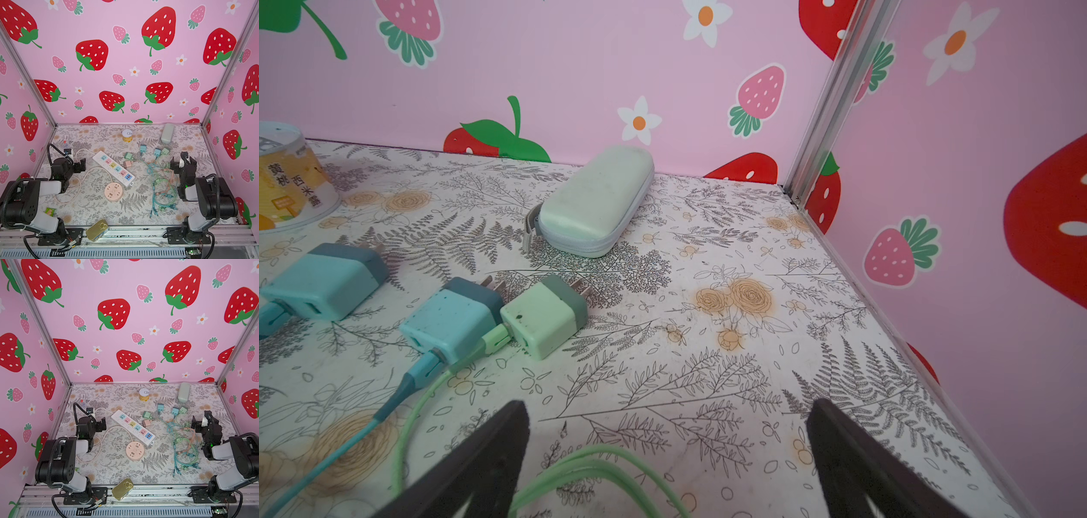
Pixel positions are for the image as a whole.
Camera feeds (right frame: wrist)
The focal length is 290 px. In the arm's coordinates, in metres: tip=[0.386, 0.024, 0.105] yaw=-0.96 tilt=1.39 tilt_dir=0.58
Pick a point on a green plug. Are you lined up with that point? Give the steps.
Green plug: pixel (546, 316)
Where the gripper would land if it went straight down: (644, 492)
Offset right in the image ≈ -0.072 m
Offset up in the image ≈ 0.088 m
Image right, in the arm's axes = (cos(yaw), sin(yaw)) = (cos(-0.96), sin(-0.96)) = (0.574, -0.819)
Image up, in the arm's axes = (-sin(yaw), cos(yaw)) = (0.819, 0.574)
Move = offset right × image right + offset up × image up = -0.072 × (0.574, -0.819) + 0.088 × (0.819, 0.574) = (0.031, 0.109) m
New position = tip + move = (0.386, 0.024) + (0.031, 0.109) = (0.417, 0.133) m
Length of the move = √(0.031² + 0.109²) = 0.113 m
Lined up (within 0.02 m)? 0.113 ≥ 0.02, so no
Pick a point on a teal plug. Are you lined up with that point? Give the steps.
Teal plug: pixel (451, 318)
Where the gripper would land if it went straight down: (644, 492)
Offset right in the image ≈ -0.128 m
Offset up in the image ≈ 0.081 m
Image right, in the arm's axes = (cos(yaw), sin(yaw)) = (cos(-0.96), sin(-0.96)) = (0.574, -0.819)
Image up, in the arm's axes = (-sin(yaw), cos(yaw)) = (0.819, 0.574)
Move = offset right × image right + offset up × image up = -0.128 × (0.574, -0.819) + 0.081 × (0.819, 0.574) = (-0.007, 0.151) m
New position = tip + move = (0.386, 0.024) + (-0.007, 0.151) = (0.379, 0.175) m
Length of the move = √((-0.007)² + 0.151²) = 0.151 m
Lined up (within 0.02 m)? 0.151 ≥ 0.02, so no
